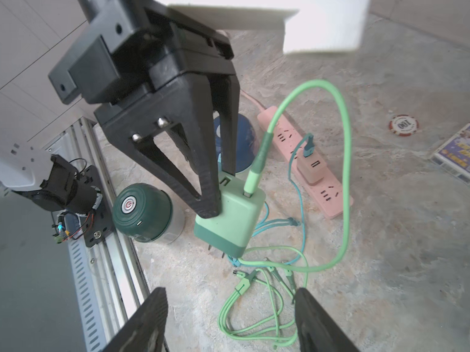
**Question:** In gripper-forward terms, how far away is the chip from the tips (centimeters)?
**Answer:** approx. 29.7 cm

**Question:** Which is closest to the pincers, the pink adapter located at (312,168) or the green plug adapter located at (229,217)?
**Answer:** the green plug adapter

**Question:** sideways move needed to align with the dark green grinder (centimeters)?
**Answer:** left by 13.3 cm

**Question:** Left or right of the gripper: the chip?
**Answer:** right

**Question:** After going 30 cm forward, am I still short of the dark green grinder?
**Answer:** no

